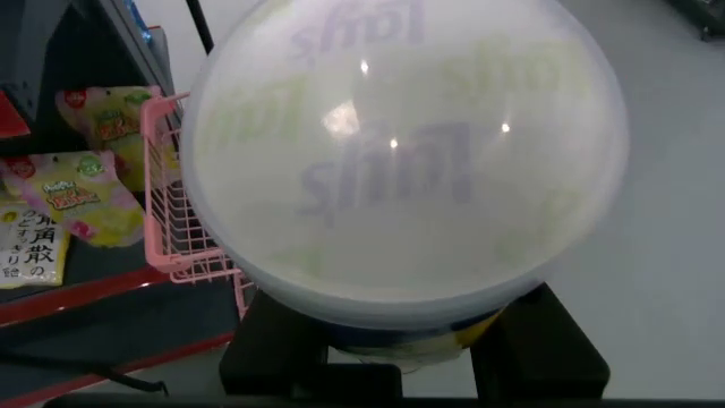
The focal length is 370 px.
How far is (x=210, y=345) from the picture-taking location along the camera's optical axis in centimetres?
103.8

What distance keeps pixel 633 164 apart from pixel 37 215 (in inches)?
76.48

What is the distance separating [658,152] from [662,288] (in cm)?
62.8

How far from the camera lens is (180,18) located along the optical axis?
6.047 feet

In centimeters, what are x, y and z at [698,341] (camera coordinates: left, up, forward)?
(-109.5, -43.3, 120.9)

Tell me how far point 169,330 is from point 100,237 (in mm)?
440

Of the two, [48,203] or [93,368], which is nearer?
[48,203]

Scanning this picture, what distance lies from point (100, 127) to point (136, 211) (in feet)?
0.55

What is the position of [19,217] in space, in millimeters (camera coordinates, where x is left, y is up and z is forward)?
(631, -18, 699)

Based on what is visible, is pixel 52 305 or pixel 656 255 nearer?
pixel 52 305

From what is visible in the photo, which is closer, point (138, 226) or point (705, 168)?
point (138, 226)

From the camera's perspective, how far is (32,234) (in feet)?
2.25

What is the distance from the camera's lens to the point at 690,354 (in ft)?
3.92

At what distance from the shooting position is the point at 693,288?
1.32 meters

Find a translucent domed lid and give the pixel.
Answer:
[409,170]

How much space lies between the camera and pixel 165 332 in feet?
3.32

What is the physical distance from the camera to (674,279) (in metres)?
1.33

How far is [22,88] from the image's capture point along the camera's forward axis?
0.36 m
